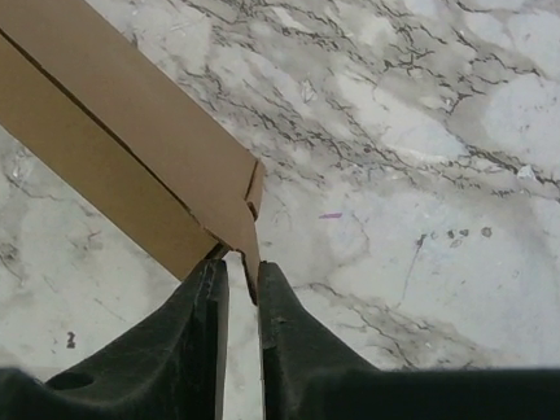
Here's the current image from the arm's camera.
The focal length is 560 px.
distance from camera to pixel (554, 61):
29.1 centimeters
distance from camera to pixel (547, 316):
31.2 centimeters
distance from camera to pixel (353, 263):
30.3 centimeters
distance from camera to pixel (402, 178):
29.7 centimeters
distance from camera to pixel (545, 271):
30.8 centimeters
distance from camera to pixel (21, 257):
29.4 centimeters
